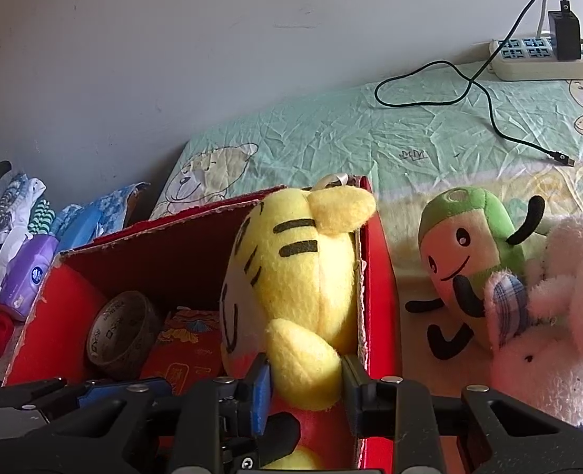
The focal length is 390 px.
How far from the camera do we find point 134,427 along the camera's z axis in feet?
0.224

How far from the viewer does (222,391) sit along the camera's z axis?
9.2 centimetres

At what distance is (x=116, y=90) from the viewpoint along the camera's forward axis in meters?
0.646

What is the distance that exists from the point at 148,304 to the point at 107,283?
0.188ft

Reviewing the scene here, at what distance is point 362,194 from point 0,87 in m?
0.847

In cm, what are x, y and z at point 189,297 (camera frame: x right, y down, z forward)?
(-9.3, 5.4, 34.7)

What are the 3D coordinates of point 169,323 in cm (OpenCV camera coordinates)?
(-11.0, 7.6, 33.6)

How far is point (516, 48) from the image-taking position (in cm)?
47.0

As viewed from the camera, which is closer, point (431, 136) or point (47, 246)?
point (431, 136)

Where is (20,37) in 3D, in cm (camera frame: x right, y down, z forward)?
(-52.0, -39.2, 54.7)

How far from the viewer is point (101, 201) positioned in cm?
71.5

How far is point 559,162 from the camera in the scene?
349mm

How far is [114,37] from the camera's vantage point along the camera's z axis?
56.7cm

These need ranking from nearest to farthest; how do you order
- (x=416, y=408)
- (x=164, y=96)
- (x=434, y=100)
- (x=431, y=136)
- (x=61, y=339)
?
(x=416, y=408)
(x=61, y=339)
(x=431, y=136)
(x=434, y=100)
(x=164, y=96)

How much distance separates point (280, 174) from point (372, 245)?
0.314 m

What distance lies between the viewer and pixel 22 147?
2.435 ft

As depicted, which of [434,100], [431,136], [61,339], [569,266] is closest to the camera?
[569,266]

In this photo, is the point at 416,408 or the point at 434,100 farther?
the point at 434,100

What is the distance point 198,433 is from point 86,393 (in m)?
0.149

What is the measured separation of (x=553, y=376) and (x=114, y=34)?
73.2cm

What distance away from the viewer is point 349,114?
55.4 centimetres

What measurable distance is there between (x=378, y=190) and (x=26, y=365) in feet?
1.285

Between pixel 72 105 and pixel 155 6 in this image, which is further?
pixel 72 105
